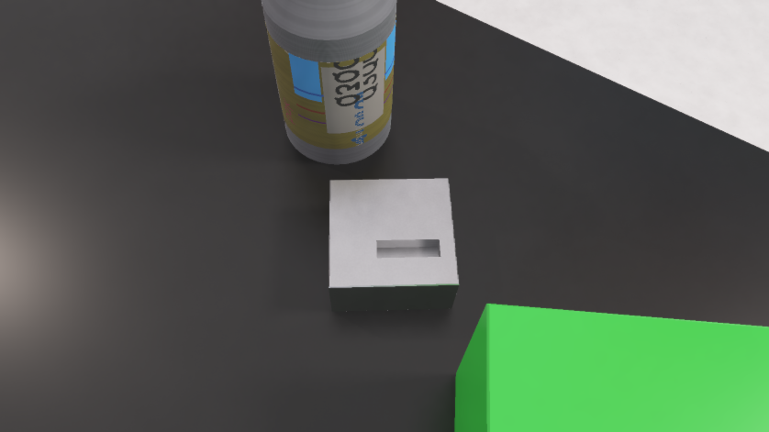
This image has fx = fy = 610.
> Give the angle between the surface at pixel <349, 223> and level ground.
About 0 degrees
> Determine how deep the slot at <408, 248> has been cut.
About 0.3 inches
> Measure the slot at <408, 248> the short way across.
About 0.4 inches
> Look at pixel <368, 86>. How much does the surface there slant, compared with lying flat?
About 90 degrees
